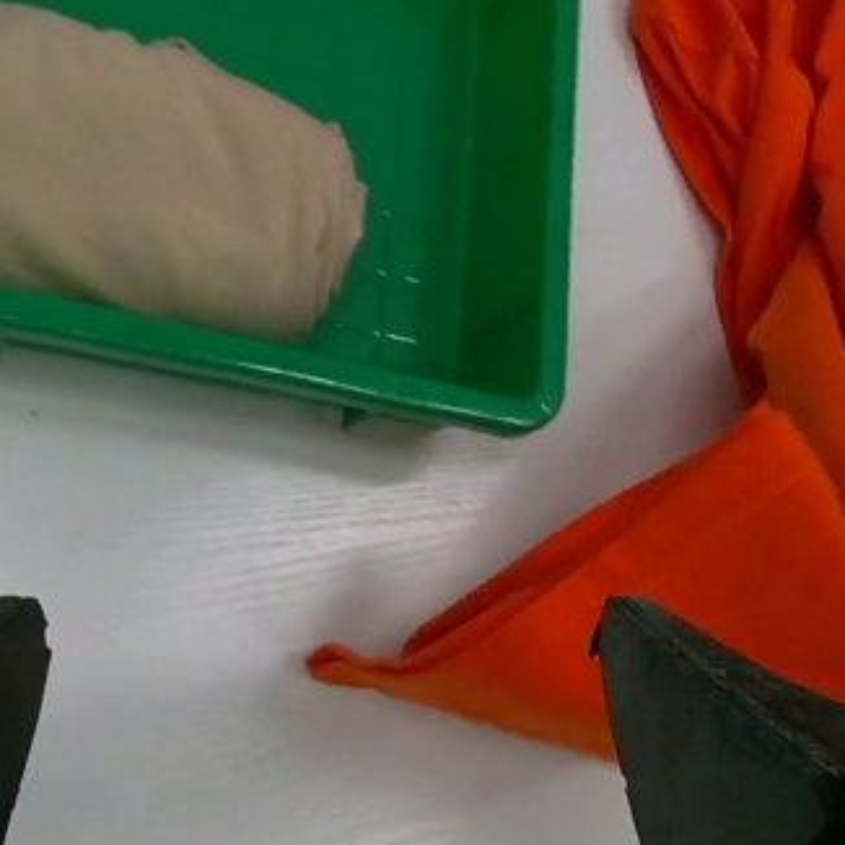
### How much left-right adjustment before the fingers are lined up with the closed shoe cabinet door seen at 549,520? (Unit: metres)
Closed shoe cabinet door not found.

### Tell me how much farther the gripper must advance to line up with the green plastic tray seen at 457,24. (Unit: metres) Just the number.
0.351

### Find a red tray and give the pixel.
No red tray visible.

